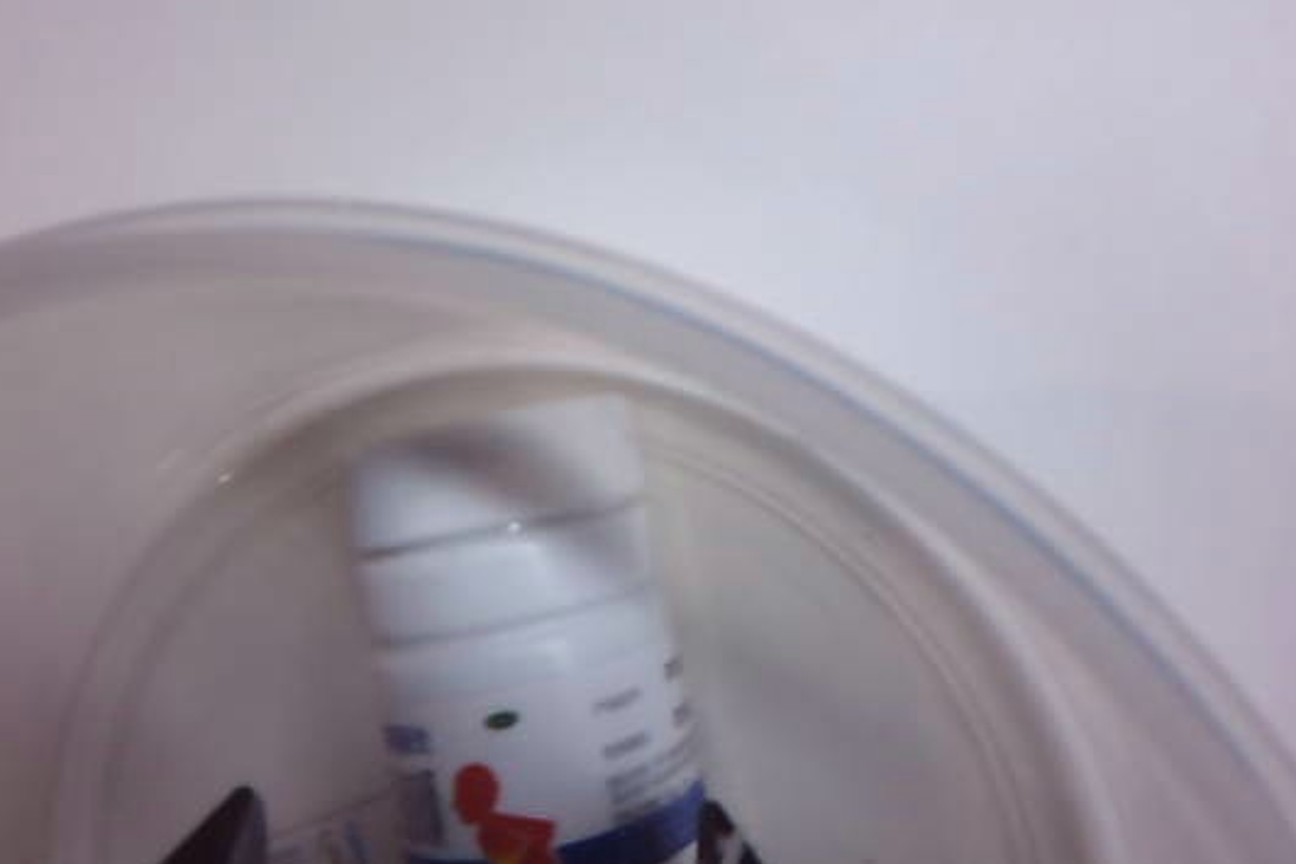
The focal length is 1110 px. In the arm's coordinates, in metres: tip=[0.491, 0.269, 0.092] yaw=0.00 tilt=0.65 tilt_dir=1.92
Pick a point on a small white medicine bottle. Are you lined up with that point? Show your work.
Small white medicine bottle: at (513, 689)
Where the gripper would land, going straight down: (497, 781)
Offset right in the image ≈ 0.002 m
Offset up in the image ≈ 0.008 m
Image right, in the arm's axes = (cos(yaw), sin(yaw)) = (cos(0.00), sin(0.00)) = (1.000, 0.000)
Image up, in the arm's axes = (-sin(yaw), cos(yaw)) = (0.000, 1.000)
Move = offset right × image right + offset up × image up = 0.002 × (1.000, 0.000) + 0.008 × (0.000, 1.000) = (0.002, 0.008) m
Goal = tip + move = (0.491, 0.269) + (0.002, 0.008) = (0.493, 0.277) m
Length of the move = √(0.002² + 0.008²) = 0.008 m
Lined up (within 0.02 m)? 0.008 < 0.02, so yes
